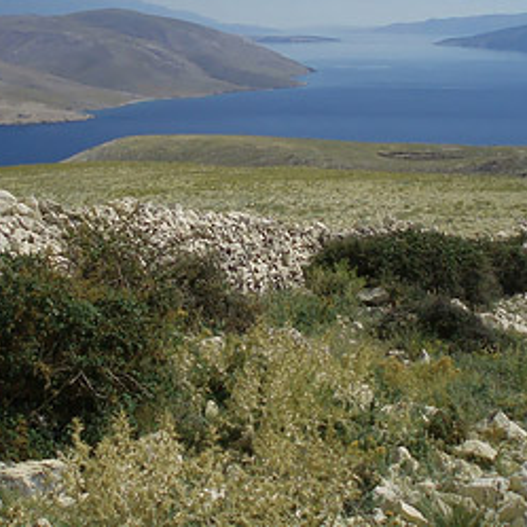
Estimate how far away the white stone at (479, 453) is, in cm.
603.1
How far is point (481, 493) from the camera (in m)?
5.129
